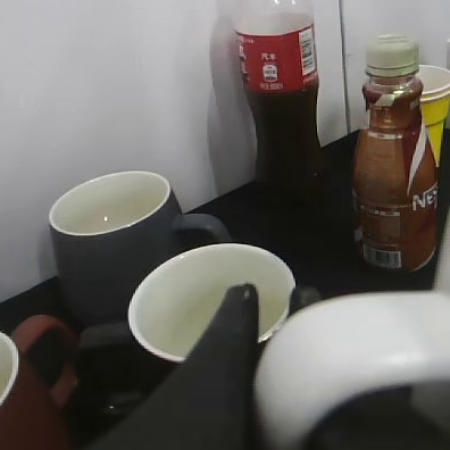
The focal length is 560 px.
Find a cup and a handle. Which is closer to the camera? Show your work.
Cup: at (141, 230), depth ~ 33.5 cm
Handle: at (35, 326), depth ~ 28.2 cm
Compare the depths: 28.2 < 33.5
Closer: handle
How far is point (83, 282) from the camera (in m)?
0.339
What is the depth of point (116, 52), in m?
0.412
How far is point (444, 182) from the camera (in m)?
0.475
